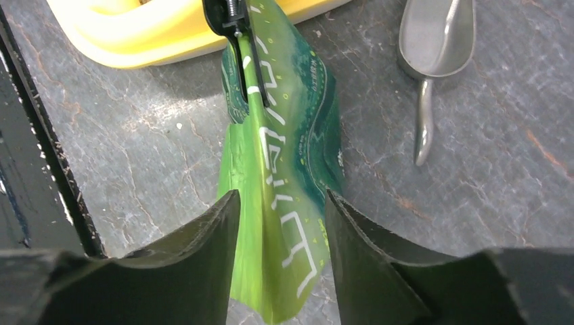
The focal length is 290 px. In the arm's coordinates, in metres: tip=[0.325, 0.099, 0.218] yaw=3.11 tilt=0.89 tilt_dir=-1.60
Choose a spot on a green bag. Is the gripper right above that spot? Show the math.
Green bag: at (281, 164)
Going straight down, the gripper lands at: (281, 197)
Gap right in the image ≈ -0.001 m
Gap up in the image ≈ 0.018 m
Image right, in the arm's axes = (cos(yaw), sin(yaw)) = (cos(3.11), sin(3.11)) = (-1.000, 0.032)
Image up, in the arm's axes = (-sin(yaw), cos(yaw)) = (-0.032, -1.000)
Move = gap right × image right + gap up × image up = -0.001 × (-1.000, 0.032) + 0.018 × (-0.032, -1.000) = (0.000, -0.018) m
Goal = tip + move = (0.325, 0.099) + (0.000, -0.018) = (0.325, 0.081) m
Distance to move = √(0.000² + (-0.018)²) = 0.018 m
Lined up (within 0.02 m)? 0.018 < 0.02, so yes
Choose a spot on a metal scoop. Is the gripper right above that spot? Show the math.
Metal scoop: at (437, 34)
Going straight down, the gripper lands at: (281, 197)
Gap right in the image ≈ 0.183 m
Gap up in the image ≈ 0.171 m
Image right, in the arm's axes = (cos(yaw), sin(yaw)) = (cos(3.11), sin(3.11)) = (-1.000, 0.032)
Image up, in the arm's axes = (-sin(yaw), cos(yaw)) = (-0.032, -1.000)
Move = gap right × image right + gap up × image up = 0.183 × (-1.000, 0.032) + 0.171 × (-0.032, -1.000) = (-0.188, -0.165) m
Goal = tip + move = (0.325, 0.099) + (-0.188, -0.165) = (0.137, -0.066) m
Distance to move = √((-0.188)² + (-0.165)²) = 0.250 m
Lined up (within 0.02 m)? 0.250 ≥ 0.02, so no
